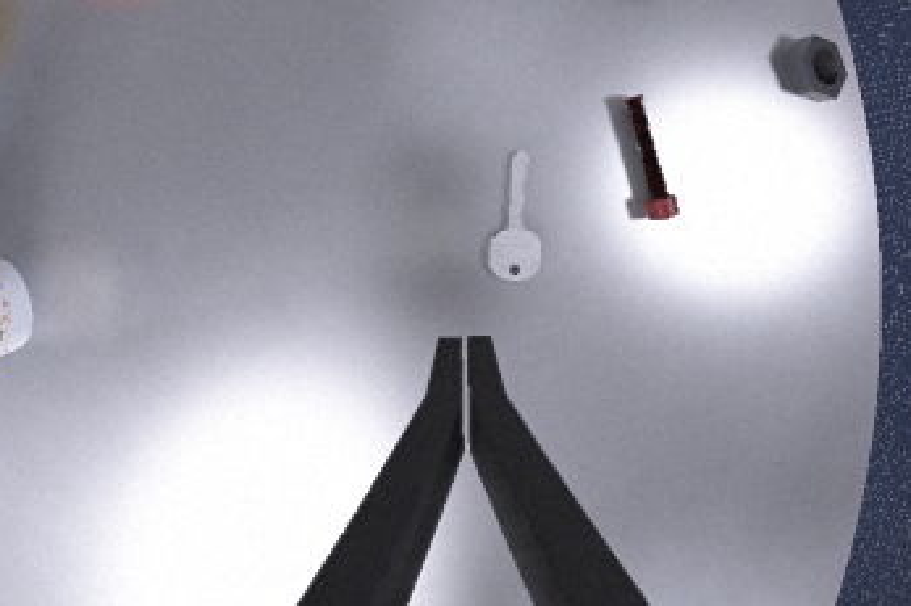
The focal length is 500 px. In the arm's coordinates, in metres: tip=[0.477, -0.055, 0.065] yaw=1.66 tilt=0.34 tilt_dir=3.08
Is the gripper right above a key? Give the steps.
Key: pixel (515, 237)
Spot straight below the gripper: (454, 299)
Error right in the picture ≈ 0.022 m
Error up in the picture ≈ 0.023 m
Picture right, in the arm's axes = (cos(yaw), sin(yaw)) = (cos(1.66), sin(1.66)) = (-0.089, 0.996)
Picture up, in the arm's axes = (-sin(yaw), cos(yaw)) = (-0.996, -0.089)
Move = error right × picture right + error up × picture up = 0.022 × (-0.089, 0.996) + 0.023 × (-0.996, -0.089) = (-0.025, 0.020) m
New position = tip + move = (0.477, -0.055) + (-0.025, 0.020) = (0.452, -0.035) m
Distance to move = √((-0.025)² + 0.020²) = 0.032 m
Lined up (within 0.02 m)? 0.032 ≥ 0.02, so no
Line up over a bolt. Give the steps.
Bolt: pixel (652, 166)
Spot straight below the gripper: (454, 299)
Error right in the picture ≈ 0.072 m
Error up in the picture ≈ 0.048 m
Picture right, in the arm's axes = (cos(yaw), sin(yaw)) = (cos(1.66), sin(1.66)) = (-0.089, 0.996)
Picture up, in the arm's axes = (-sin(yaw), cos(yaw)) = (-0.996, -0.089)
Move = error right × picture right + error up × picture up = 0.072 × (-0.089, 0.996) + 0.048 × (-0.996, -0.089) = (-0.054, 0.067) m
New position = tip + move = (0.477, -0.055) + (-0.054, 0.067) = (0.423, 0.012) m
Distance to move = √((-0.054)² + 0.067²) = 0.086 m
Lined up to begin with (within 0.02 m)? 0.086 ≥ 0.02, so no
